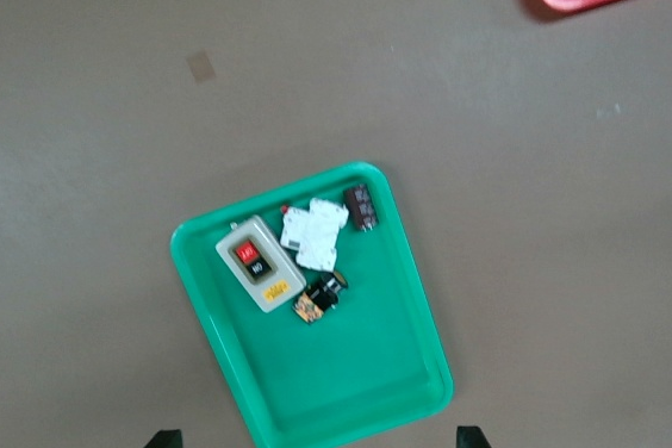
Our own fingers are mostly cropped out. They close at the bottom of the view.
Based on this wrist cam shot, is the green tray located at (322, 385) left of where the TCP is now?
Options: Yes | No
=> Yes
If the hand keeps moving straight where it points, how far until the fingertips are level with the green tray located at (322, 385)?
Options: 74.6 cm | 130.2 cm | 227.3 cm | 42.7 cm
=> 42.7 cm
